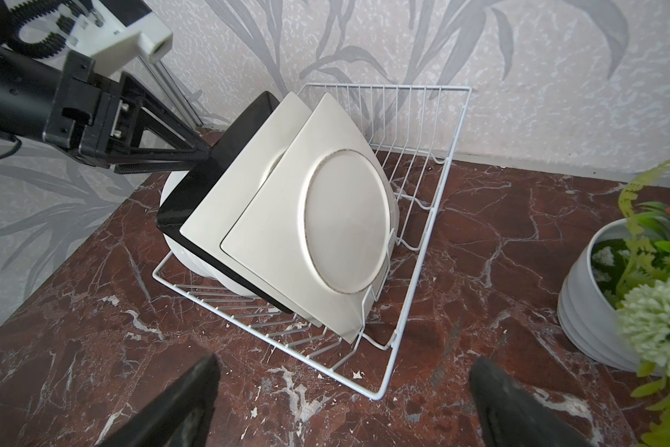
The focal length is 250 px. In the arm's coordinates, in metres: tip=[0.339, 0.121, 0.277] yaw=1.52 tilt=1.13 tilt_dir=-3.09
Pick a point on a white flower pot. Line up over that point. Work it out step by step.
White flower pot: pixel (587, 314)
Where the gripper would land: (387, 411)
Error right in the picture ~ 0.205 m
Error up in the picture ~ 0.064 m
Picture right, in the arm's axes = (cos(yaw), sin(yaw)) = (cos(1.52), sin(1.52)) = (0.051, 0.999)
Picture up, in the arm's axes = (-sin(yaw), cos(yaw)) = (-0.999, 0.051)
Move = error right * picture right + error up * picture up = 0.205 * (0.051, 0.999) + 0.064 * (-0.999, 0.051) = (-0.053, 0.208) m
Target = tip + move = (0.339, 0.121) + (-0.053, 0.208) = (0.286, 0.329) m
Distance to move = sqrt((-0.053)**2 + 0.208**2) = 0.215 m
Lined up before the move (within 0.02 m)? 0.215 >= 0.02, so no
